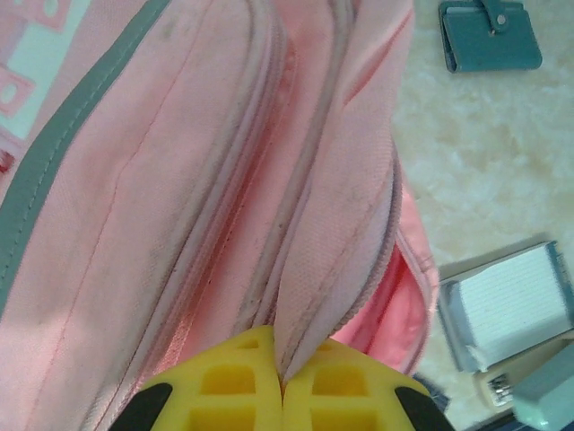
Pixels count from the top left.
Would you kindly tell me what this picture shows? A yellow gripper is holding the edge of a pink fabric bag, with a few small items lying on a pale surface beside it.
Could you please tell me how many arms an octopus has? An octopus has eight arms.
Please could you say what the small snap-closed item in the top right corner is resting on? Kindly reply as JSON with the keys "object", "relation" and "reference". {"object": "small snap-closed item", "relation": "on", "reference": "pale surface"}
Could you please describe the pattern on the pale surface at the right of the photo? Mottled and marble-like
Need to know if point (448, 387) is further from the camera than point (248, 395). Yep.
